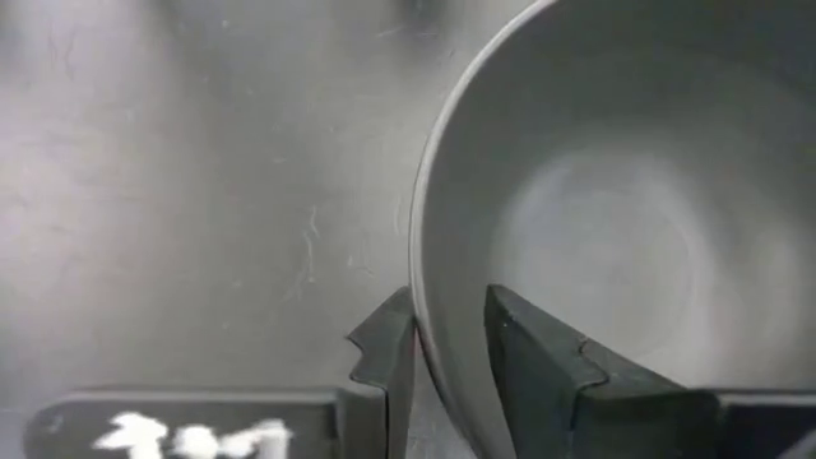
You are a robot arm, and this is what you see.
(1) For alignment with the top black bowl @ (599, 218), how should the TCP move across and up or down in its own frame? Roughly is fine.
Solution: 2 inches right and 0 inches up.
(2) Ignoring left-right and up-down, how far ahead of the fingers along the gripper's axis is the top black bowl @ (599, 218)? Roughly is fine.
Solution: Around 2 inches to go.
